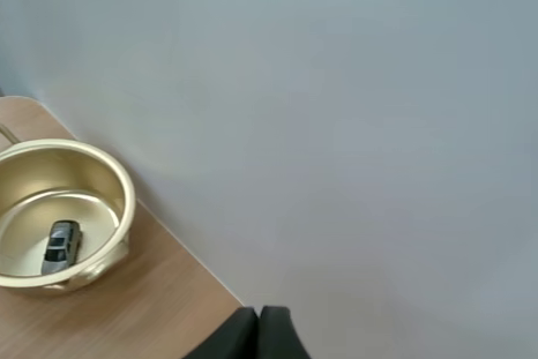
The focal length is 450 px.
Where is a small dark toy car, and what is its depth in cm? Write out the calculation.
Pixel: (59, 246)
Edges: (46, 245), (76, 252)
Apparent size = √((76 - 46)² + (252 - 245)²) = 31 px
Actual size ≈ 2.6 cm
Distance = focal length × actual size / apparent size = 450 × 2.6 / 31 = 37.7 cm
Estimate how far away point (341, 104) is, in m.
0.199
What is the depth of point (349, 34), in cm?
17.4
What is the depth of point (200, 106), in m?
0.297
